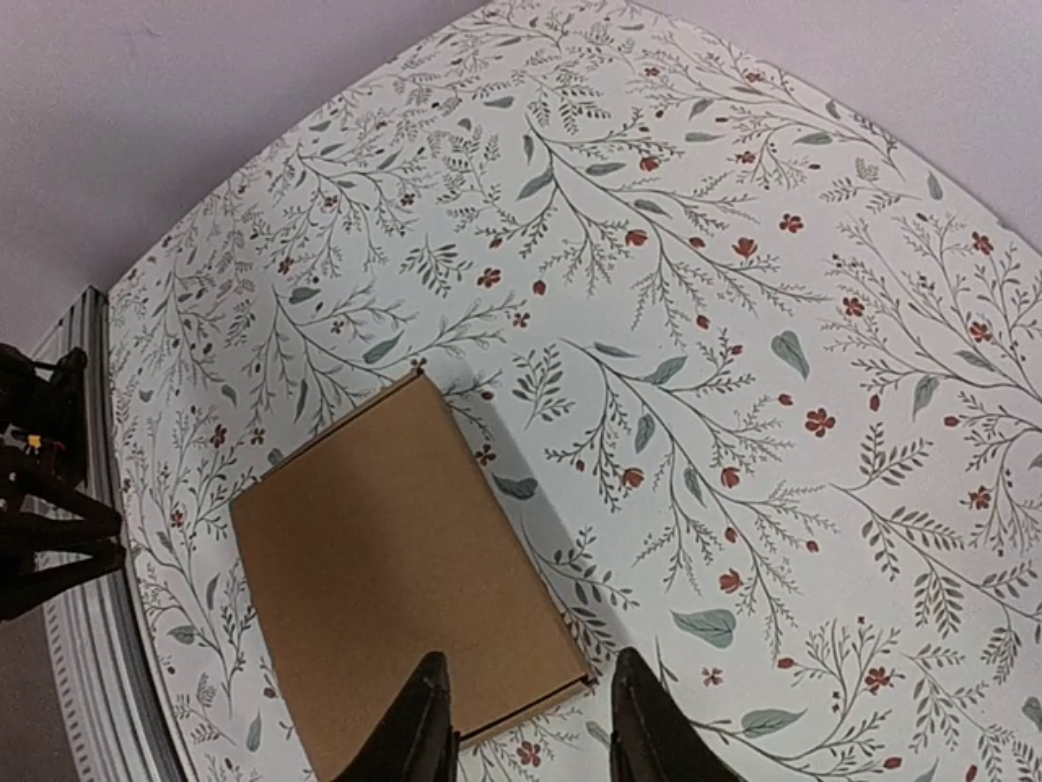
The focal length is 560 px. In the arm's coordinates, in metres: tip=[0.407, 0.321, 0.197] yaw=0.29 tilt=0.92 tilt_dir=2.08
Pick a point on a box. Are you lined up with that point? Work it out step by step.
Box: at (385, 557)
Spot straight below the gripper: (633, 650)
Error right in the image ≈ -0.123 m
Error up in the image ≈ 0.051 m
Image right, in the arm's axes = (cos(yaw), sin(yaw)) = (cos(0.29), sin(0.29)) = (0.958, 0.286)
Image up, in the arm's axes = (-sin(yaw), cos(yaw)) = (-0.286, 0.958)
Move = error right · image right + error up · image up = -0.123 · (0.958, 0.286) + 0.051 · (-0.286, 0.958) = (-0.132, 0.014) m
New position = tip + move = (0.407, 0.321) + (-0.132, 0.014) = (0.275, 0.335) m
Distance to move = √((-0.132)² + 0.014²) = 0.133 m
Lined up (within 0.02 m)? 0.133 ≥ 0.02, so no
